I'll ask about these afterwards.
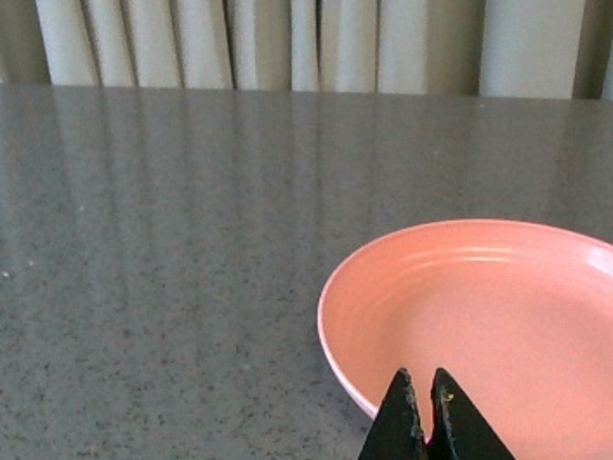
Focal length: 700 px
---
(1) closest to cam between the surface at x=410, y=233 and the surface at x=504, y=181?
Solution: The surface at x=410, y=233.
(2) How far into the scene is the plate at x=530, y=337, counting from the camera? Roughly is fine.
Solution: 14 in.
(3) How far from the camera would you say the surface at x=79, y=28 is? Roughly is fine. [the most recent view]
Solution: 28 in.
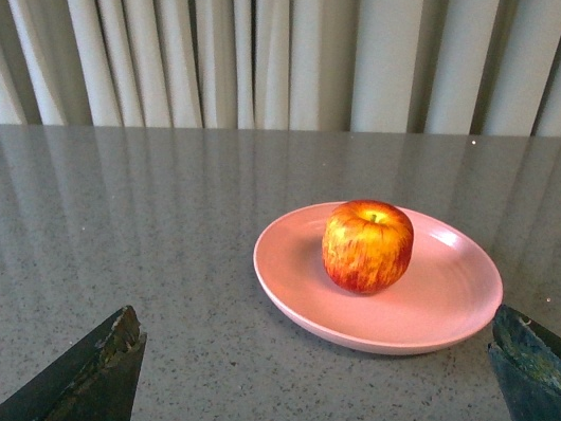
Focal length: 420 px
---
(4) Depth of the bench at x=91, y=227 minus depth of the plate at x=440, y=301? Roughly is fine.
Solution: 4 in.
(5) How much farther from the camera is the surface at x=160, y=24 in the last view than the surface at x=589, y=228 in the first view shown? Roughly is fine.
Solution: 7 in.
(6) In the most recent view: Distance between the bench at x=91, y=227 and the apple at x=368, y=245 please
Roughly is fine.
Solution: 11 in.
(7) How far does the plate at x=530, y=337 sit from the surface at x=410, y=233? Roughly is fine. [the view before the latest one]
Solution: 4 in.
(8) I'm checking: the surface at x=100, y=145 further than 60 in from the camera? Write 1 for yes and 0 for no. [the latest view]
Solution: 0
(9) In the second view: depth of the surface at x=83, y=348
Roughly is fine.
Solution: 3 in.
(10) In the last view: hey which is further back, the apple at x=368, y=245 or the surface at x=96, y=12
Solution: The surface at x=96, y=12.
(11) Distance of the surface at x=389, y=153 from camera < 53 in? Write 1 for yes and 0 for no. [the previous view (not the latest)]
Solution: 1
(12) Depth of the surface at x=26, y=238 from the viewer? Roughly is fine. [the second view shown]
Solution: 16 in.
